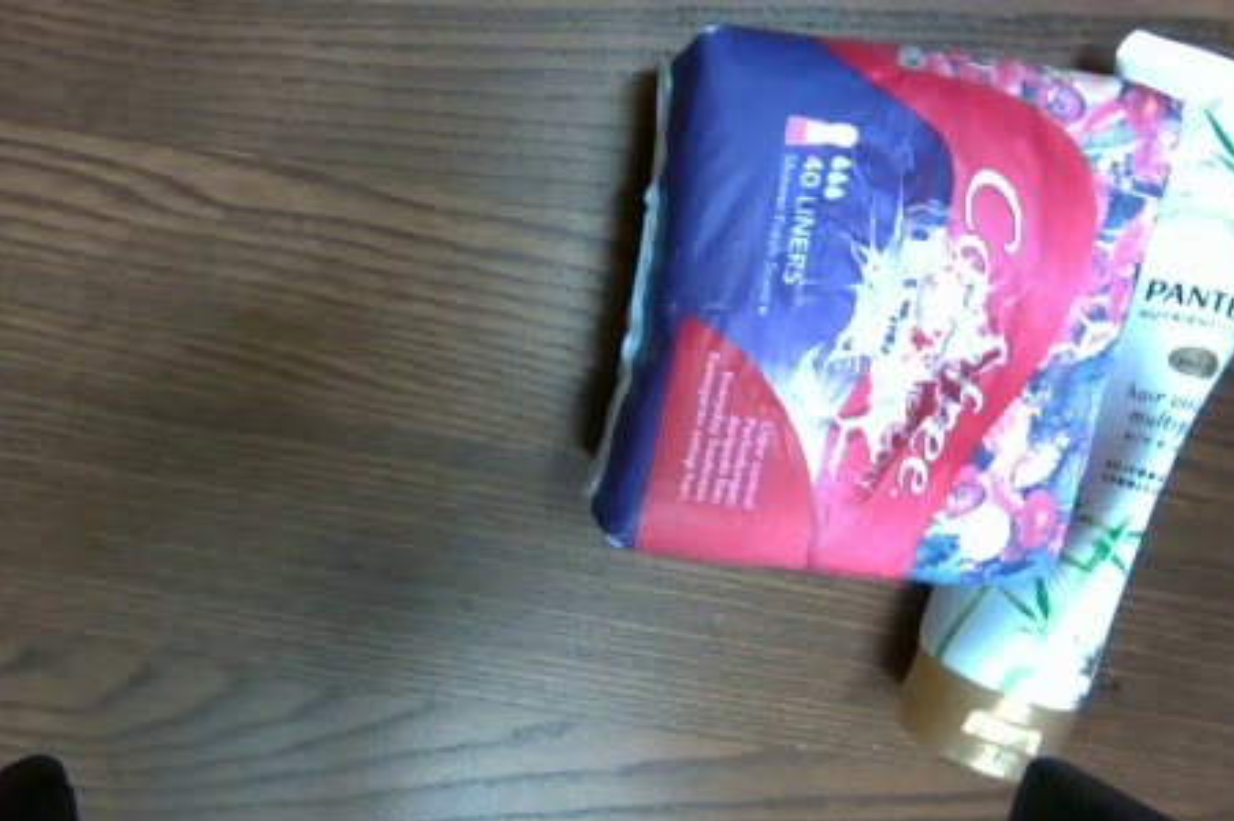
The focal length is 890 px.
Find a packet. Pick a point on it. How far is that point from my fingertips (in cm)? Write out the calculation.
Where the fingertips would meet: pixel (515, 809), depth ≈ 9.5 cm
Packet: pixel (901, 201), depth ≈ 20.8 cm
Ahead = object depth - fingertip depth = 20.8 - 9.5 = 11.3 cm
Right of the fingertips ≈ 9.0 cm
Down from the fingertips ≈ -10.3 cm
Straight-line distance = √(ahead² + right² + down²) = √(11.3² + 9.0² + (-10.3)²) = 17.7 cm
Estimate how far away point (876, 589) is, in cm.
29.9
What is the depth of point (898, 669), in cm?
30.7
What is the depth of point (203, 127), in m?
0.254
